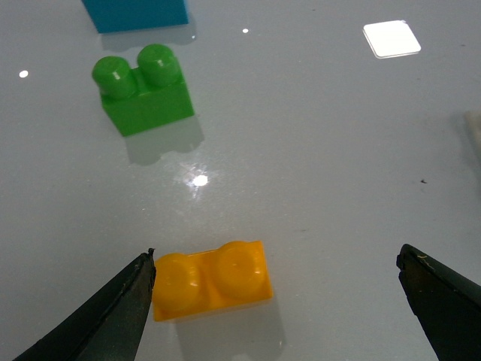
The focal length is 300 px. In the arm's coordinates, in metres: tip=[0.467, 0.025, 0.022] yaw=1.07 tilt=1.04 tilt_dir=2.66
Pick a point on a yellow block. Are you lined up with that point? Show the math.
Yellow block: at (212, 280)
Spot straight below the gripper: (260, 278)
Offset right in the picture ≈ -0.023 m
Offset up in the picture ≈ 0.001 m
Picture right, in the arm's axes = (cos(yaw), sin(yaw)) = (cos(1.07), sin(1.07)) = (0.480, 0.877)
Picture up, in the arm's axes = (-sin(yaw), cos(yaw)) = (-0.877, 0.480)
Move = offset right × picture right + offset up × picture up = -0.023 × (0.480, 0.877) + 0.001 × (-0.877, 0.480) = (-0.012, -0.020) m
Goal = tip + move = (0.467, 0.025) + (-0.012, -0.020) = (0.455, 0.005) m
Distance to move = √((-0.012)² + (-0.020)²) = 0.023 m
Lined up (within 0.02 m)? 0.023 ≥ 0.02, so no
